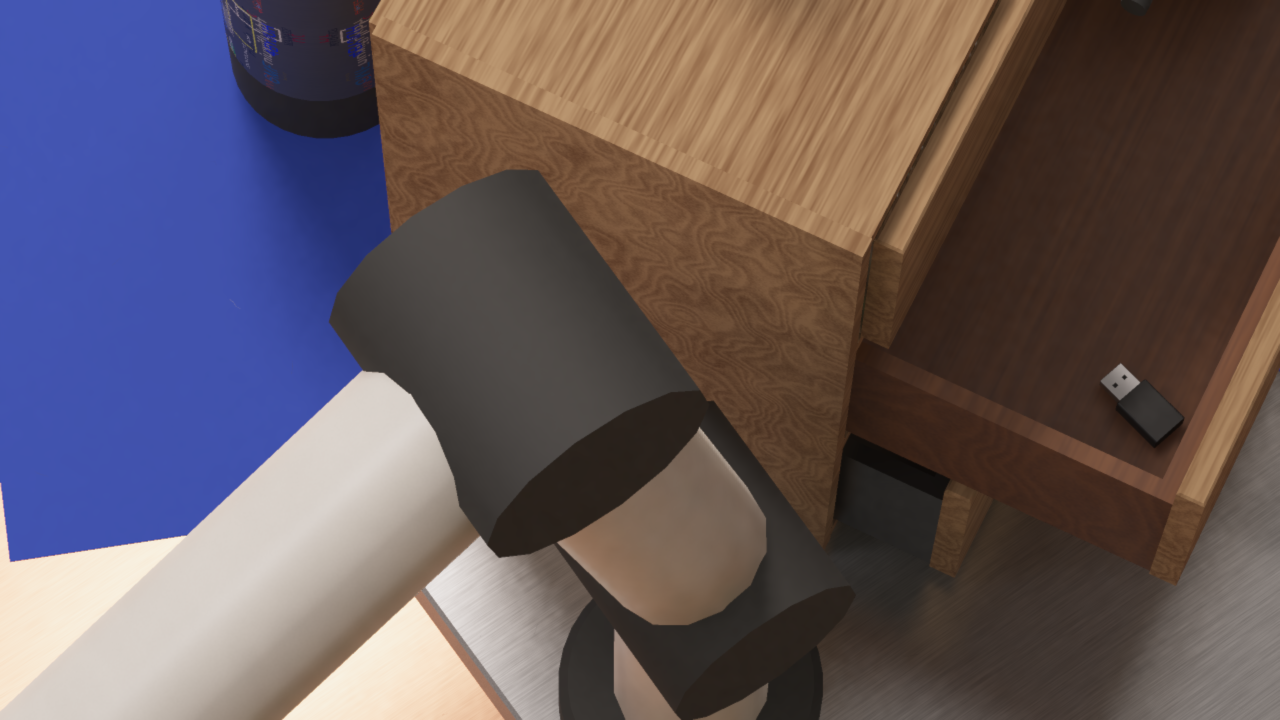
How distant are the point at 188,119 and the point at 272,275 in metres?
0.09

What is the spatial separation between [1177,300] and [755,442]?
185mm

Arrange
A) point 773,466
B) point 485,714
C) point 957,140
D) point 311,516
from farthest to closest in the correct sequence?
point 485,714 > point 773,466 > point 957,140 > point 311,516

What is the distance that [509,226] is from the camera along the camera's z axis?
1.44 meters

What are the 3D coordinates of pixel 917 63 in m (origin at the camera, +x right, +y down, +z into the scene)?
(0.104, -0.111, 1.702)

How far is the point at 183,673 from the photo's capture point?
1.45 m

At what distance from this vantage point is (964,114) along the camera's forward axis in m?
1.71

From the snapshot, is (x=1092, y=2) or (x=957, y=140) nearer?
(x=957, y=140)

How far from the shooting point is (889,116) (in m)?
1.69

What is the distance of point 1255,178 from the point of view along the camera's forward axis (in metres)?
1.92

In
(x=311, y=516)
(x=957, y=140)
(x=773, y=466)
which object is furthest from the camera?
(x=773, y=466)

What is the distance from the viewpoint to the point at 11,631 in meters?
2.65

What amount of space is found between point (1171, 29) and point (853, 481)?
236mm

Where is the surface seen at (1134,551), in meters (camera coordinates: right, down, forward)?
(0.200, 0.078, 1.844)

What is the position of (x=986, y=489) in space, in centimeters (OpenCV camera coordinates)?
(14.2, 5.3, 186.0)

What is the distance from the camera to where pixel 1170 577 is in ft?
6.05

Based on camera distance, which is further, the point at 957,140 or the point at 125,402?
the point at 125,402

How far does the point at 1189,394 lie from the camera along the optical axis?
1.88 metres

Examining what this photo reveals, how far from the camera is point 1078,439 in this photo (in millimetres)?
1872

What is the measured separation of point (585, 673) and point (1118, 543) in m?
0.24
